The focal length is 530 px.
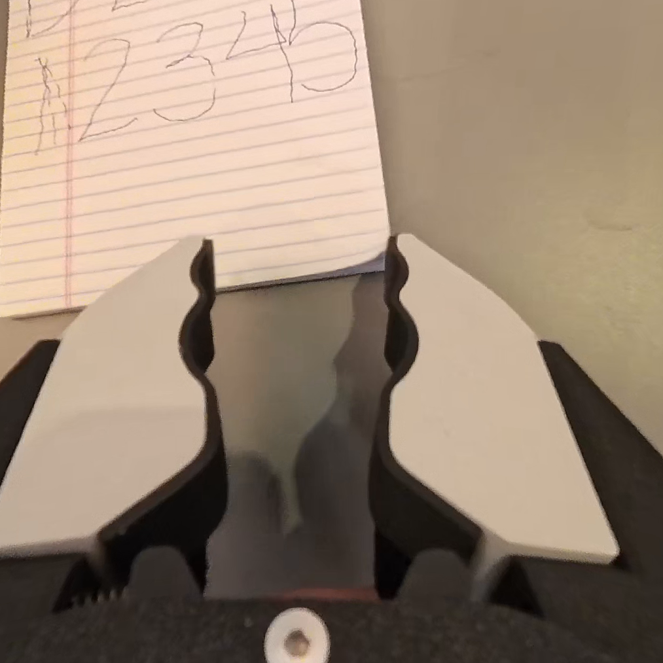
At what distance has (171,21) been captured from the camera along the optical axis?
0.555 feet

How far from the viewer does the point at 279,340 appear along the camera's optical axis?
153 mm

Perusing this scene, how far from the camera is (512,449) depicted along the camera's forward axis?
7.6 centimetres

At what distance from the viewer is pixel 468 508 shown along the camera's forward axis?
69mm

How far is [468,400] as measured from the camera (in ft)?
0.27

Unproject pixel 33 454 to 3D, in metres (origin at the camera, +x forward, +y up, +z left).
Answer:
(0.071, -0.016, 0.041)

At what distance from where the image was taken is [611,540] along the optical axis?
6.7cm

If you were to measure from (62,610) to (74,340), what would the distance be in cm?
4.5

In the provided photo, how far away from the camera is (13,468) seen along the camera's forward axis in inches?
2.74

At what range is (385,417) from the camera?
8.0 centimetres

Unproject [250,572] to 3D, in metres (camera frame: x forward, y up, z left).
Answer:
(0.147, -0.063, 0.022)

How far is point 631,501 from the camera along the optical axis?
0.07 meters

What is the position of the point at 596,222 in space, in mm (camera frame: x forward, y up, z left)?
(143, 30, -70)
